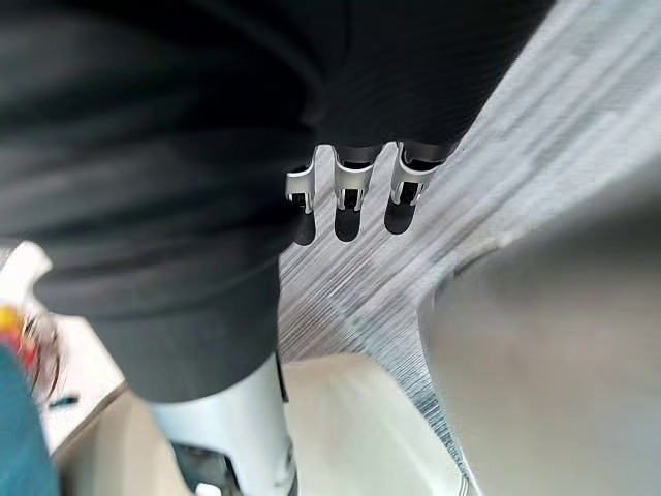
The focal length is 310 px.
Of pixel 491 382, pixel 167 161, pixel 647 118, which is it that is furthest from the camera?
pixel 647 118

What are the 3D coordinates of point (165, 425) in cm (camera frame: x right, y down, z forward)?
(-3.4, 3.6, 6.8)

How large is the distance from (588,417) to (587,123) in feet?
2.066

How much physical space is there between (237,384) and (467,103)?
0.087m

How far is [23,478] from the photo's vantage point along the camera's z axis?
0.163 metres

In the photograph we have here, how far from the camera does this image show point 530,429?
0.082m

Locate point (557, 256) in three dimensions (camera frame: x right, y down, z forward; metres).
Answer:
(0.066, -0.001, 0.088)

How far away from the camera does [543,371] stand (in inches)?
3.24

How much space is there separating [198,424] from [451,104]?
3.72 inches

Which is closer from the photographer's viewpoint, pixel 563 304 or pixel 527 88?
pixel 563 304

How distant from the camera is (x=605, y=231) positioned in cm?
8.0

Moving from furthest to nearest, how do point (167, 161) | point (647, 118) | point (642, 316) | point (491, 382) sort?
point (647, 118)
point (491, 382)
point (642, 316)
point (167, 161)

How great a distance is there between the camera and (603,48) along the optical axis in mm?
505

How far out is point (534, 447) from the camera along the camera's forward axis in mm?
79

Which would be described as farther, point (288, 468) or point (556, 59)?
point (556, 59)

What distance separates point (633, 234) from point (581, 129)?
0.594 m

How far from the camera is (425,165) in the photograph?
0.437 ft

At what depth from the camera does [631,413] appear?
0.062 metres

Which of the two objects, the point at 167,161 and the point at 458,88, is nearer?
the point at 167,161

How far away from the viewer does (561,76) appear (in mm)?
529

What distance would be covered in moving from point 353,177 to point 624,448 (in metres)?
0.128

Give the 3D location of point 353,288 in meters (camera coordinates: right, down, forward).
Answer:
(0.065, 0.059, 0.654)

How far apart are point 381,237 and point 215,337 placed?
0.599m
